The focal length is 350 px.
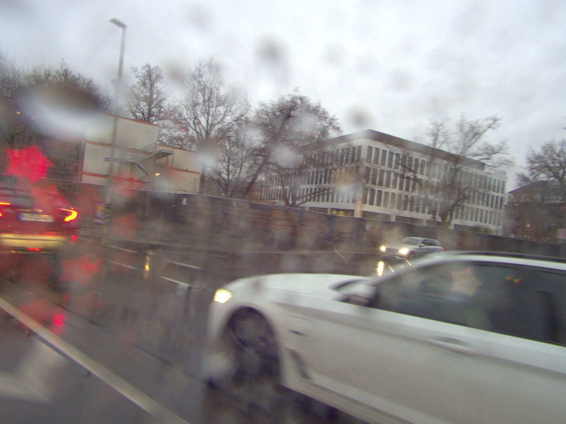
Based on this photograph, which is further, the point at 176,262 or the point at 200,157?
the point at 200,157

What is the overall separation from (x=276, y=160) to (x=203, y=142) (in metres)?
23.9

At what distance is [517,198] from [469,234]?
62.5ft

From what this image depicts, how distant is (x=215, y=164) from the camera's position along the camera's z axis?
64.6 metres

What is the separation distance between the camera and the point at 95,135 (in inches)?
1291

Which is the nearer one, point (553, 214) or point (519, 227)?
point (519, 227)

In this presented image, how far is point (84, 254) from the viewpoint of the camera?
662 centimetres

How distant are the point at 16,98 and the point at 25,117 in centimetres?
300

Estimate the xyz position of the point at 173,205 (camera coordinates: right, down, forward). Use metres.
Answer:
(-7.37, -0.40, 23.79)

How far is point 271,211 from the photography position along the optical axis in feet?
70.8

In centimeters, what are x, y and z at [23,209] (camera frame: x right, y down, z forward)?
(-459, -4, 634)

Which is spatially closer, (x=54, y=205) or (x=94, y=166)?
(x=54, y=205)

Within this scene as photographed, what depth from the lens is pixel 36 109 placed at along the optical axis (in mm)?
41733

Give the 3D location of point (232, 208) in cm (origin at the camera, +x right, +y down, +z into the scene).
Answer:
(-295, -21, 2065)

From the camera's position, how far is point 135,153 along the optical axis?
34.5 metres

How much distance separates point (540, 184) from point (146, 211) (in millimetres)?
55042

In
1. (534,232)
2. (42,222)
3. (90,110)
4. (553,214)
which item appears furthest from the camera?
(553,214)

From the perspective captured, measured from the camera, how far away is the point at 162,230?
19425 mm

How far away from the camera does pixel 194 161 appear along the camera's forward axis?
49.8 metres

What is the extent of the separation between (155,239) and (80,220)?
27.4 ft

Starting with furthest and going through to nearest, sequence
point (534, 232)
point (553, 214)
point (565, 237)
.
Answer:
1. point (553, 214)
2. point (534, 232)
3. point (565, 237)

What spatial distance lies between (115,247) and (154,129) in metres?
13.3

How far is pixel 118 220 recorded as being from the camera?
2729 cm
